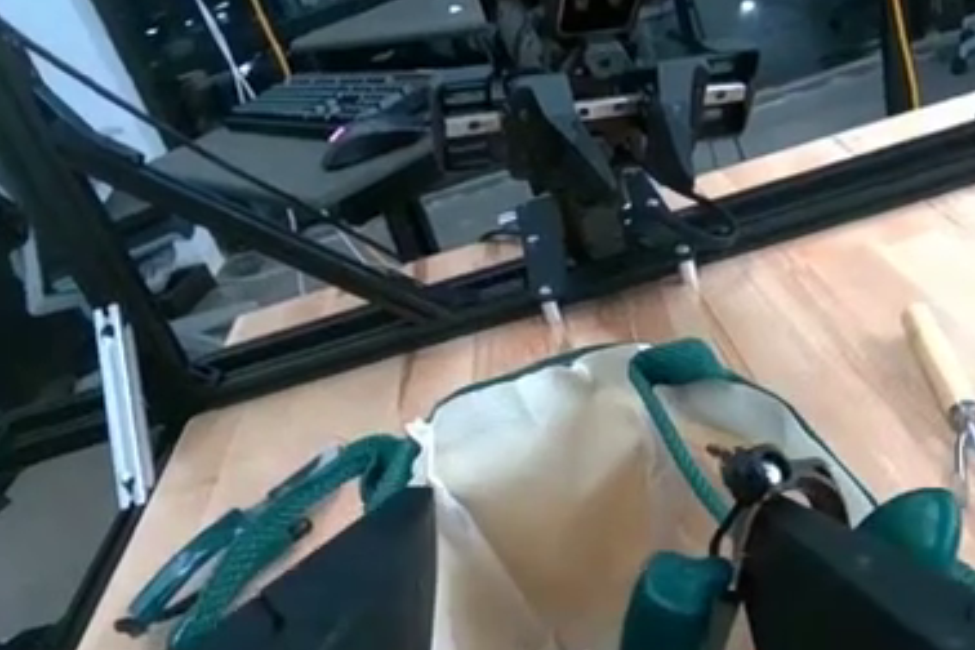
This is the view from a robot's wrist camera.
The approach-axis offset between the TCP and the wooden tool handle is 30.3 cm.
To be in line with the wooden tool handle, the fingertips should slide 20.8 cm right.
